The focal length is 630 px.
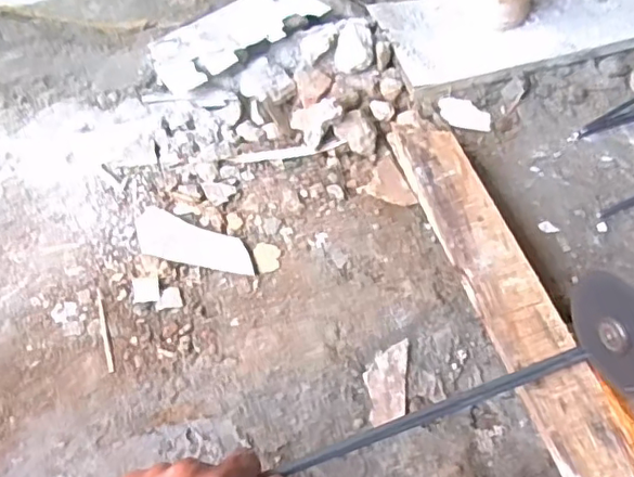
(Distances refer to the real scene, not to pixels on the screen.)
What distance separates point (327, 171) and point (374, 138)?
0.07 metres

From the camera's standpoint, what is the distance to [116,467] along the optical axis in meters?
0.51

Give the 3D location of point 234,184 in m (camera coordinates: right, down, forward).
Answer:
(-0.086, -0.056, 0.662)

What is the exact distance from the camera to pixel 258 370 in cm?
55.7

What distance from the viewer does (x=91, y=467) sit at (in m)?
0.51

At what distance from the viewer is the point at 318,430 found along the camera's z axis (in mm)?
534

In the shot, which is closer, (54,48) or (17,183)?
(17,183)

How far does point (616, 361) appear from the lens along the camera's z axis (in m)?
0.48

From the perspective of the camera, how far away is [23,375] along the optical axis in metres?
0.55

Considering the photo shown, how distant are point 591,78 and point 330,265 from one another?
1.405ft

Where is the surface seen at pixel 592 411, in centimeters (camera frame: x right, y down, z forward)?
(22.5, 14.1, 50.4)

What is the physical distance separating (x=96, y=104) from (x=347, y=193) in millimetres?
295

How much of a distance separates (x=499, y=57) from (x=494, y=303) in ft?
1.17

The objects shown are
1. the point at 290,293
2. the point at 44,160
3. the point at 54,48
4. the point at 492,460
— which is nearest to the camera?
the point at 492,460

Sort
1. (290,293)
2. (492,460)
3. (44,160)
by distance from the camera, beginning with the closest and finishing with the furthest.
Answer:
(492,460)
(290,293)
(44,160)

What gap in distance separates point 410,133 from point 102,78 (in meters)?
0.35

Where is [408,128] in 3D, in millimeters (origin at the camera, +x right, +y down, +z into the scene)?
(98, -117, 676)

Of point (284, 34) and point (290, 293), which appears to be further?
point (284, 34)

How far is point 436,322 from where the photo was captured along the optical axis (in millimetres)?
600

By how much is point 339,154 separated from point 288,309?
0.20 metres

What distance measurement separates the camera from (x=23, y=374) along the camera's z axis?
0.55 m

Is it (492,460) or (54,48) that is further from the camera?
(54,48)

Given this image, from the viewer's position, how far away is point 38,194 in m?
0.64
